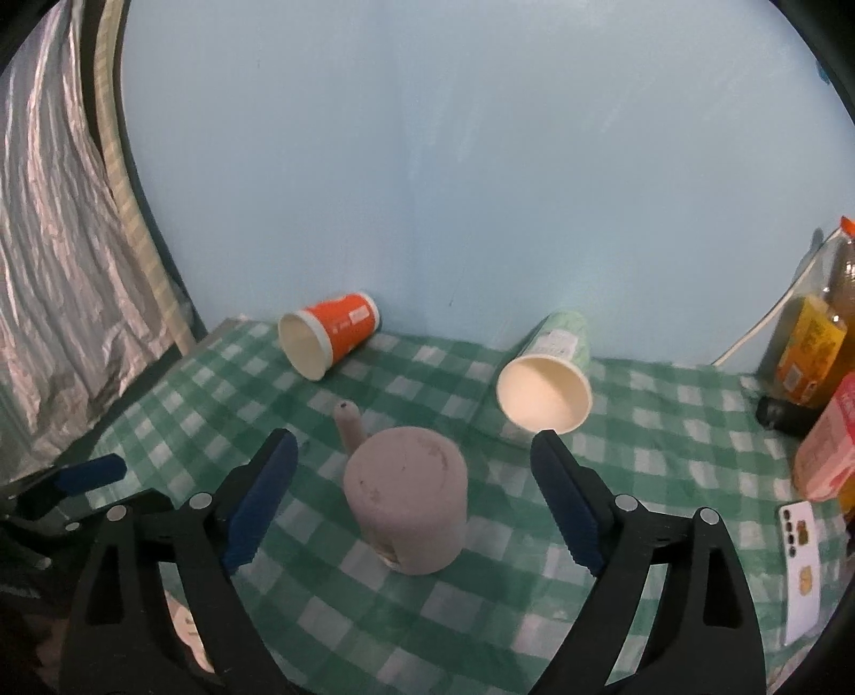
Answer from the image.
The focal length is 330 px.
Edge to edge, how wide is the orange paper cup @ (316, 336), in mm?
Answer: 71
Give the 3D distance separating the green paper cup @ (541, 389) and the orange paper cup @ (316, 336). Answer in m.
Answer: 0.245
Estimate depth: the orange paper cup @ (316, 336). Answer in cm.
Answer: 33.7
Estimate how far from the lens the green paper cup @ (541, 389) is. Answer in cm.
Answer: 33.0
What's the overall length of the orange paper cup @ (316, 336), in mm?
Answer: 127
